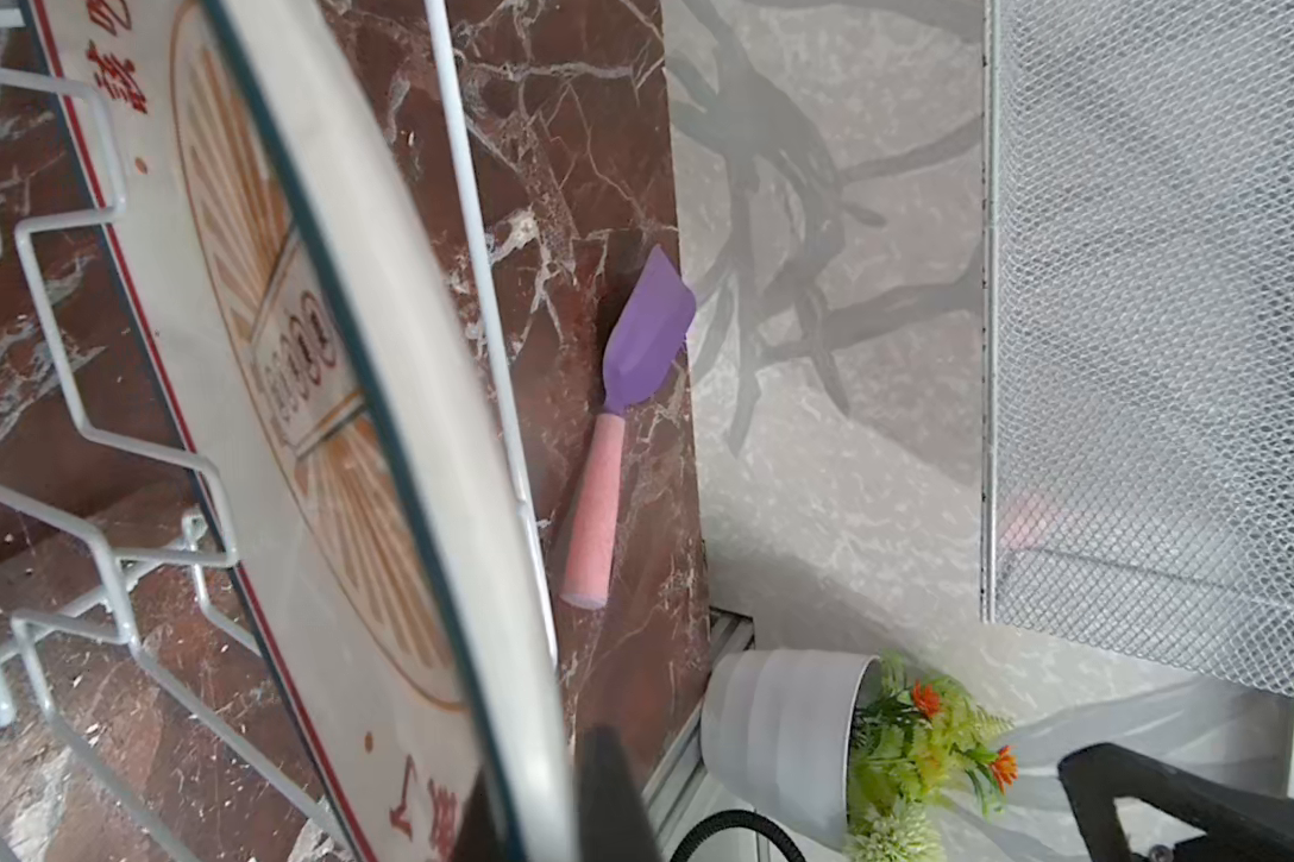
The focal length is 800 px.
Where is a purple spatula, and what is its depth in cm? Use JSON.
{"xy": [654, 325], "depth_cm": 49.8}
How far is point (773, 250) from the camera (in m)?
0.608
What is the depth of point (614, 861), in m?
0.072
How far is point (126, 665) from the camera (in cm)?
25.7
